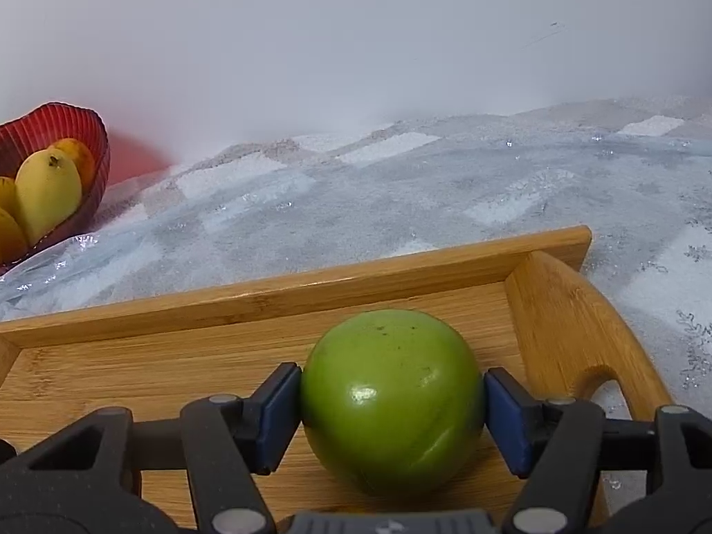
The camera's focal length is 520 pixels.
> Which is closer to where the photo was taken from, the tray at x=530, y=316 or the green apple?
The green apple
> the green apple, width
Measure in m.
0.047 meters
